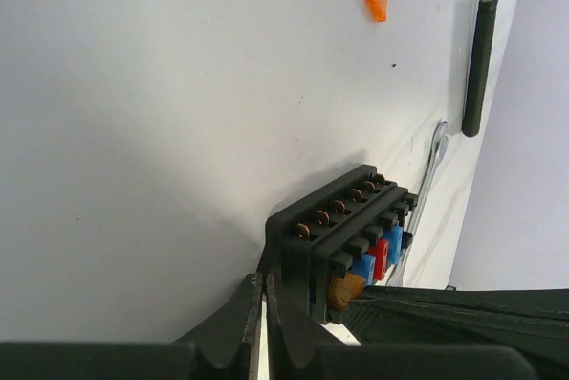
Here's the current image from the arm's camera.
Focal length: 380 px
**Is the gripper going to be short of the wrench even after moving 30cm in the direction it points?**
no

**Give the lateral move that would center the gripper on the wrench. (in centimeters) Digits only. Count right as positive.**
+16.4

